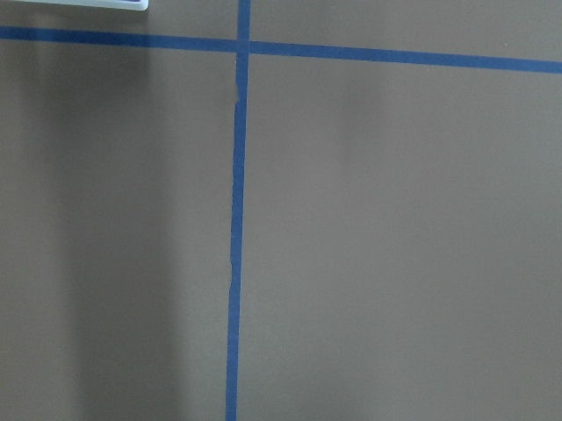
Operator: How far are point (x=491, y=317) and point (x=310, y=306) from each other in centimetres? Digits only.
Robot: 17.1
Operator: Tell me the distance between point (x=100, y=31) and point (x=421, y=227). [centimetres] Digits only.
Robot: 31.4
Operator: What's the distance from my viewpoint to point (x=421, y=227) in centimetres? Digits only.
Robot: 36.2
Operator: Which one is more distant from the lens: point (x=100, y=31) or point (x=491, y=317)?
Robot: point (x=491, y=317)
